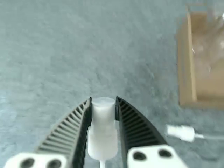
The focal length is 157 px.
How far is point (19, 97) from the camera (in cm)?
32.4
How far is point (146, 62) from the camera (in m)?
0.34
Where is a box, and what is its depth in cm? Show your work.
Location: (190, 59)
Opposite edges: (200, 11), (200, 108)
Apparent size = 108 - 11 = 97 px
Real size ≈ 18.5 cm
Distance = focal length * real size / apparent size = 157 * 18.5 / 97 = 29.9 cm
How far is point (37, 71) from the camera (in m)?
0.34
